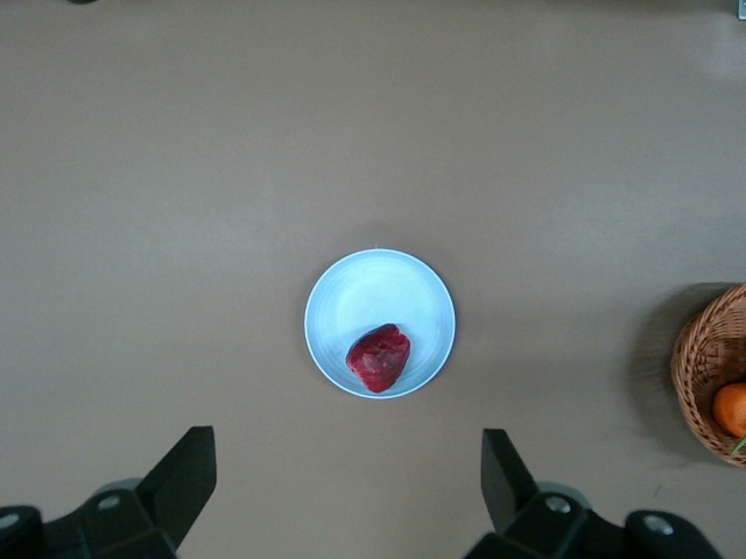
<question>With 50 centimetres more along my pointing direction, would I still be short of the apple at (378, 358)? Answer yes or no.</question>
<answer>no</answer>
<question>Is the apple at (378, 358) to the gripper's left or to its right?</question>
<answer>right</answer>
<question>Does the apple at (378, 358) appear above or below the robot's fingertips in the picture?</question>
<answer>above</answer>
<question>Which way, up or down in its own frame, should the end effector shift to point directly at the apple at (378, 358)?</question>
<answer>down</answer>
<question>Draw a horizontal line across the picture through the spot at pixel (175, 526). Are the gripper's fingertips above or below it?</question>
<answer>above</answer>
